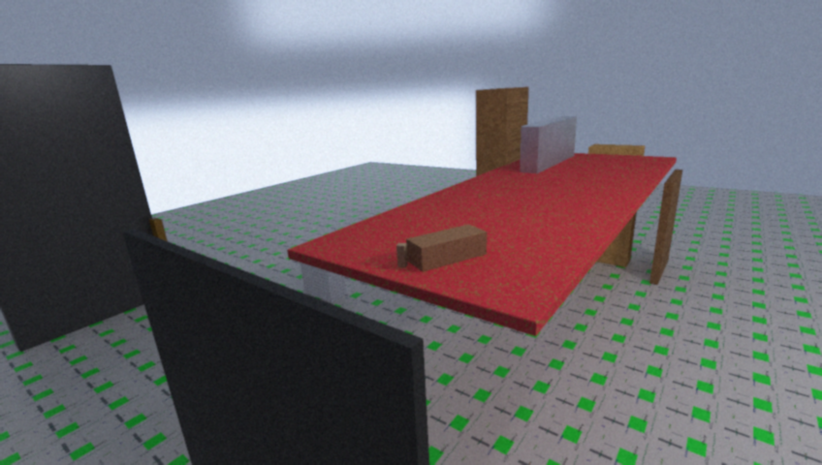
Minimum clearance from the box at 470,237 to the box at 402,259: 0.9cm
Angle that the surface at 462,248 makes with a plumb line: 0 deg
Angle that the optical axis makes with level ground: 19 deg
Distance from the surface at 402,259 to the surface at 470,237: 17.1cm
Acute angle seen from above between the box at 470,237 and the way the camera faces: 63 deg
